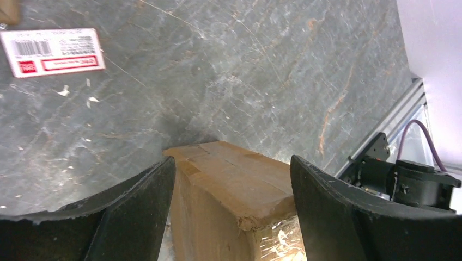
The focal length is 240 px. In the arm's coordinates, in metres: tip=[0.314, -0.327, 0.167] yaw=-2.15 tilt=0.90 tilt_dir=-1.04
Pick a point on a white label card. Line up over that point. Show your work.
White label card: at (52, 51)
Going straight down, the gripper lands at: (169, 135)
Gap right in the picture ≈ -0.105 m
Gap up in the picture ≈ 0.084 m
Picture right, in the arm's axes = (cos(yaw), sin(yaw)) = (cos(-2.15), sin(-2.15)) = (-0.547, -0.837)
Picture up, in the arm's axes = (-sin(yaw), cos(yaw)) = (0.837, -0.547)
Move = gap right × picture right + gap up × picture up = -0.105 × (-0.547, -0.837) + 0.084 × (0.837, -0.547) = (0.128, 0.042) m
Target = tip + move = (0.314, -0.327) + (0.128, 0.042) = (0.442, -0.285) m
Length of the move = √(0.128² + 0.042²) = 0.135 m
Already lined up (within 0.02 m)? 0.135 ≥ 0.02, so no
